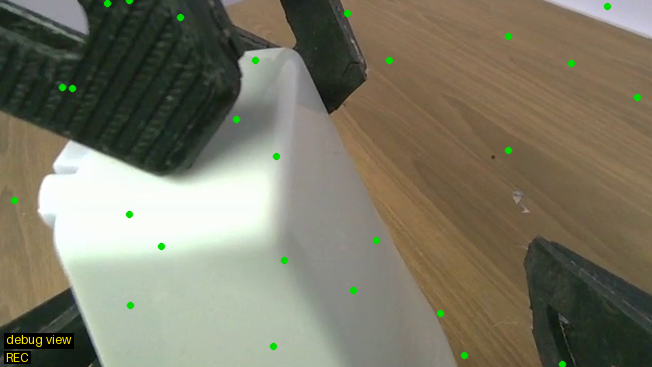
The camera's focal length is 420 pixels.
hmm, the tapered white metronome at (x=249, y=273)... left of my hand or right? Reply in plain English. Should be left.
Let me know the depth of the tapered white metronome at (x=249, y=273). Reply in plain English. 1.9 inches, roughly.
